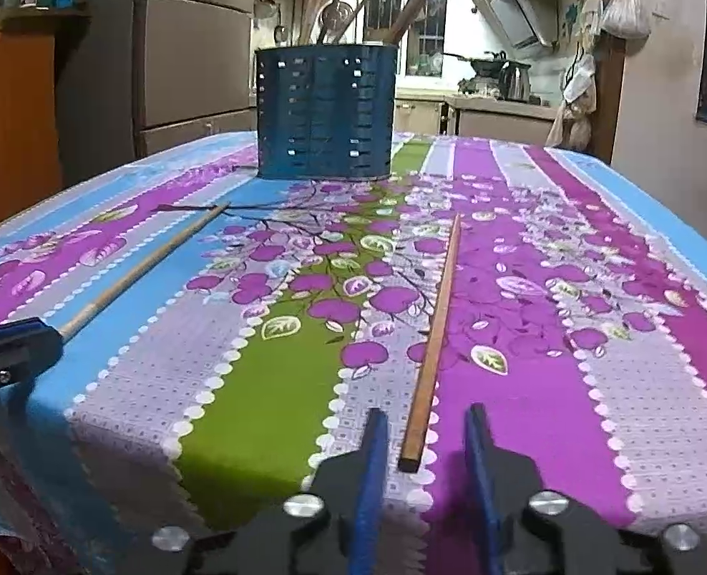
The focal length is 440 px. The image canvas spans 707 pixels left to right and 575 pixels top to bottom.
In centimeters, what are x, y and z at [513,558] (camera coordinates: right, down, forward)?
(2.6, 4.7, 6.2)

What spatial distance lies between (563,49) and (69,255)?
237.1 cm

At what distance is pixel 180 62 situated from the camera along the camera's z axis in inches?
39.81

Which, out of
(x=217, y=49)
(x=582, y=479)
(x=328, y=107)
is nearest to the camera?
(x=582, y=479)

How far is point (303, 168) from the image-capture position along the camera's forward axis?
0.446 m

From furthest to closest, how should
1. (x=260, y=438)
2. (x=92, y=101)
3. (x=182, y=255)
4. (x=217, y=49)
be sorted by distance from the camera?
(x=217, y=49) → (x=92, y=101) → (x=182, y=255) → (x=260, y=438)

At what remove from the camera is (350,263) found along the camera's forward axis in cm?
25.7

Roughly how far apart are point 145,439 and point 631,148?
1.724m

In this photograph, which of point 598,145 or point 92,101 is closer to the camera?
point 92,101

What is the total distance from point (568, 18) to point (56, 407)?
244.1 cm

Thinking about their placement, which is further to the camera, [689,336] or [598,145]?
[598,145]

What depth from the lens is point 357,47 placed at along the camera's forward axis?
37.7 cm

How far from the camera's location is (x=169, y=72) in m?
0.977

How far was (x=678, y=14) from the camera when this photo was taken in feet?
3.509

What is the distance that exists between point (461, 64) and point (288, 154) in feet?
11.305

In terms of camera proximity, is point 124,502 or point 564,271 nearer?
point 124,502

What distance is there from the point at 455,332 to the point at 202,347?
11.1 centimetres

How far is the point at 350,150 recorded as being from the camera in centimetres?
42.7

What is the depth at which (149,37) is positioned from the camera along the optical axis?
865 mm

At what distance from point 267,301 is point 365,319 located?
0.173 ft

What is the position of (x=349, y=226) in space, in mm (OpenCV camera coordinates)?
(-3, -43, 314)

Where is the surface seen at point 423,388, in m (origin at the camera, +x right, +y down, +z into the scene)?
(0.025, 0.036, 0.152)

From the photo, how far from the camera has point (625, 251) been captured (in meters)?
0.279
